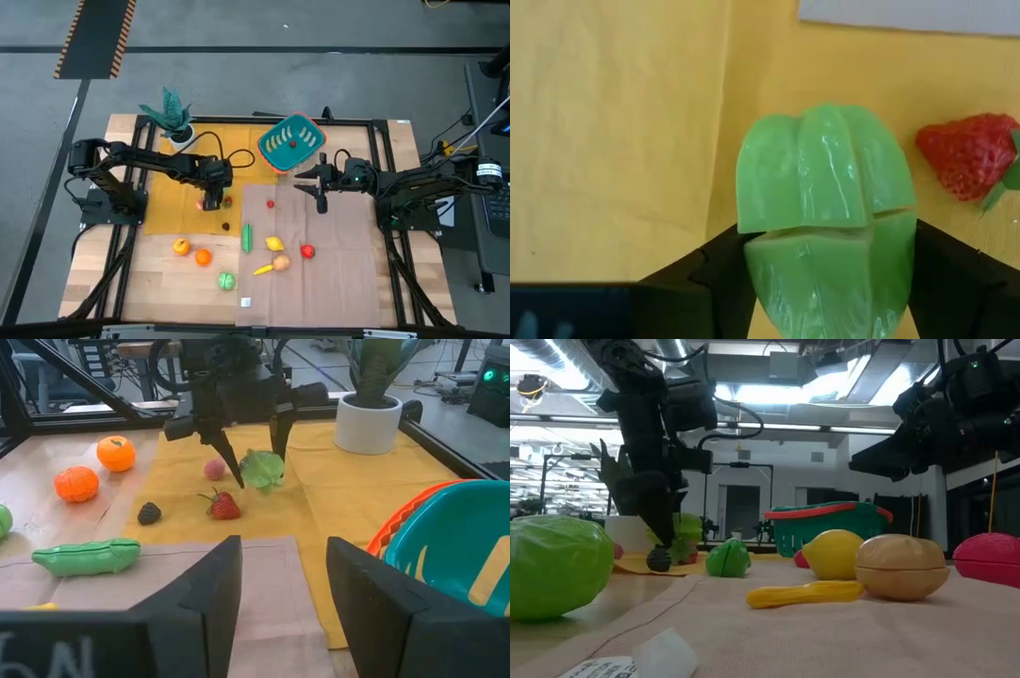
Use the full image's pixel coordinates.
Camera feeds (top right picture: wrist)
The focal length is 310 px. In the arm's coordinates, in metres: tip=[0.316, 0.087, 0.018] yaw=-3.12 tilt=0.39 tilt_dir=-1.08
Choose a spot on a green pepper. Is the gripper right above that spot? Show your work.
Green pepper: at (826, 213)
Spot straight below the gripper: (831, 226)
Offset right in the image ≈ 0.002 m
Offset up in the image ≈ 0.009 m
Image right, in the arm's axes = (cos(yaw), sin(yaw)) = (cos(-3.12), sin(-3.12)) = (-1.000, -0.022)
Image up, in the arm's axes = (-sin(yaw), cos(yaw)) = (0.022, -1.000)
Move = offset right · image right + offset up · image up = 0.002 · (-1.000, -0.022) + 0.009 · (0.022, -1.000) = (-0.002, -0.009) m
Goal = tip + move = (0.316, 0.087) + (-0.002, -0.009) = (0.314, 0.078) m
Length of the move = √((-0.002)² + (-0.009)²) = 0.009 m
Lined up (within 0.02 m)? 0.009 < 0.02, so yes
